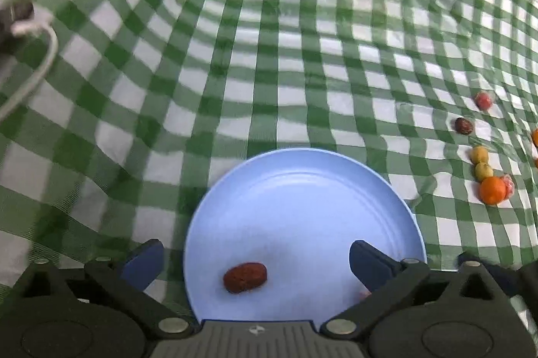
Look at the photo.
toward the wrinkled brown date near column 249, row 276, the camera-relative depth direction for the green-and-white checked cloth near column 214, row 43: closer
The answer for where the wrinkled brown date is vertically in the image relative to the green-and-white checked cloth near column 214, row 43 is down.
toward the green-and-white checked cloth near column 214, row 43, the camera-relative depth direction for the light blue plate near column 289, row 210: farther
Vertical direction in the photo, the wrinkled brown date to the light blue plate near column 289, row 210: up.
